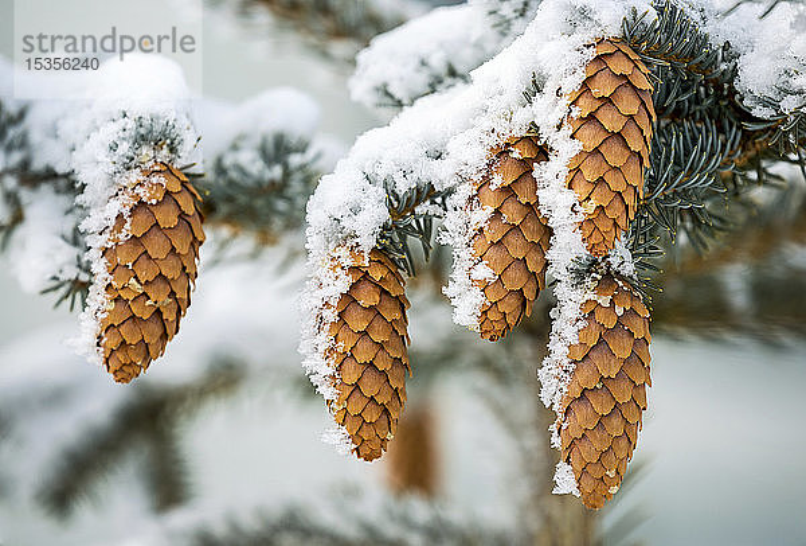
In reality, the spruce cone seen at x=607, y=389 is 27 millimeters wide.
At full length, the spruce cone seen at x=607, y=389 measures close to 80 millimeters.
